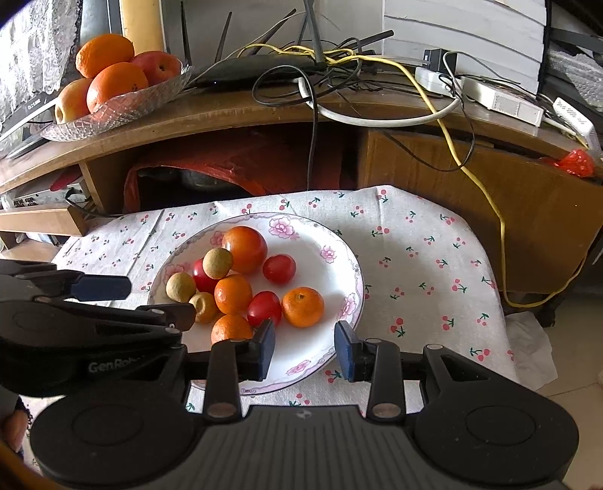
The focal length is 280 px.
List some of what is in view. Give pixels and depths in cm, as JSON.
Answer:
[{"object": "small orange", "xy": [231, 329], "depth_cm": 19.5}]

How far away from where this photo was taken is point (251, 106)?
257 mm

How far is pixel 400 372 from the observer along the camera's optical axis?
2.94 inches

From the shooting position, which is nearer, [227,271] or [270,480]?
[270,480]

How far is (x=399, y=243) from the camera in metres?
0.281

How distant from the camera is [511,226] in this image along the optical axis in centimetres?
30.7

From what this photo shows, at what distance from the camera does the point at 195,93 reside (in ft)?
1.121

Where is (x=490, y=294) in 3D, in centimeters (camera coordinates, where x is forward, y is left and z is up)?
(22.3, -17.7, -3.1)

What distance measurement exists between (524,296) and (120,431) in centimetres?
55.8

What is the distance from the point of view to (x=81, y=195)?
0.352 metres

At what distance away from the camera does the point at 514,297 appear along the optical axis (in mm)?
384

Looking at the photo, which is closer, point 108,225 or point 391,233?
point 391,233

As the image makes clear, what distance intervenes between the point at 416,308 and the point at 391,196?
130 millimetres

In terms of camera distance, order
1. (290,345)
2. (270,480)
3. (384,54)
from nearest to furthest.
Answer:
(270,480)
(290,345)
(384,54)

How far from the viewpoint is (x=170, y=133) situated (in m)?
0.268

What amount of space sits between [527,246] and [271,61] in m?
0.484

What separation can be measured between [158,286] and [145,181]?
256 millimetres

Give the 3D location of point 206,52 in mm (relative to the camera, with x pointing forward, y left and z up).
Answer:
(463, 214, 460)
